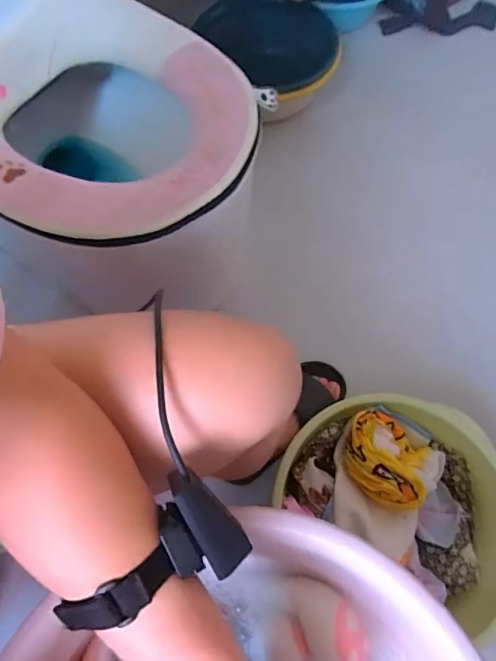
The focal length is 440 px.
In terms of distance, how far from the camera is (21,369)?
0.254 meters

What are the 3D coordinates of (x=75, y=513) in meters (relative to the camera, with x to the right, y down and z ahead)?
(-0.101, 0.108, 0.261)

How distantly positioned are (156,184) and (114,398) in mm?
297

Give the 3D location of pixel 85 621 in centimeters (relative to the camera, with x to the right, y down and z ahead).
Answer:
(-9.7, 17.4, 26.6)

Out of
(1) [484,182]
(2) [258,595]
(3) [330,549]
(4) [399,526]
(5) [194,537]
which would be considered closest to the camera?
(5) [194,537]

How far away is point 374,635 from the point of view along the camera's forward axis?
0.388 meters

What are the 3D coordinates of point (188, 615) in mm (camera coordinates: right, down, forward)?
(-36, 175, 273)

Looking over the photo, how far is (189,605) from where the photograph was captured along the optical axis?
0.275 meters

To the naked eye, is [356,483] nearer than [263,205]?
Yes

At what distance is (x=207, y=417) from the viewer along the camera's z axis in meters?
0.309

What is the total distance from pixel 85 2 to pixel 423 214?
101.2 centimetres

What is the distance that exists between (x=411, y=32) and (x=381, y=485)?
125.6 centimetres

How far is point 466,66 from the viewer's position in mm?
1259

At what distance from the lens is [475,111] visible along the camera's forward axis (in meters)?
1.272

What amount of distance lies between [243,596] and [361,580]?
4.37 inches

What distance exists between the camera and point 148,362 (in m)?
0.306

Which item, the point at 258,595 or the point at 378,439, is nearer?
the point at 258,595

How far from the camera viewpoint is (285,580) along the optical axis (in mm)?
405

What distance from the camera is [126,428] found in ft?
0.996

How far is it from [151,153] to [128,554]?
2.008ft

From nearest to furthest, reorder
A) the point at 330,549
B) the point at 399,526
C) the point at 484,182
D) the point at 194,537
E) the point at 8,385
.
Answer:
the point at 8,385, the point at 194,537, the point at 330,549, the point at 399,526, the point at 484,182

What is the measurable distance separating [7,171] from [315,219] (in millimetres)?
965

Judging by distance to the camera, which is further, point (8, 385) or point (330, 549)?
point (330, 549)
